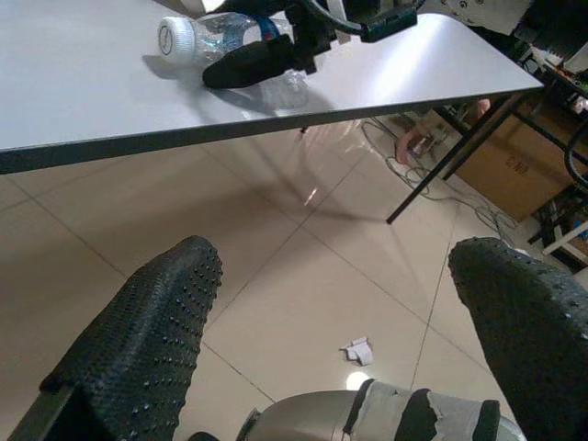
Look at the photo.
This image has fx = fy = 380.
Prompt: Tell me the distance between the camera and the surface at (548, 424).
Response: 6.4 cm

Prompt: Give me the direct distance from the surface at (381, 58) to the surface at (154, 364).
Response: 51.6 cm

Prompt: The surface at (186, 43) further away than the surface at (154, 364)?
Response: Yep

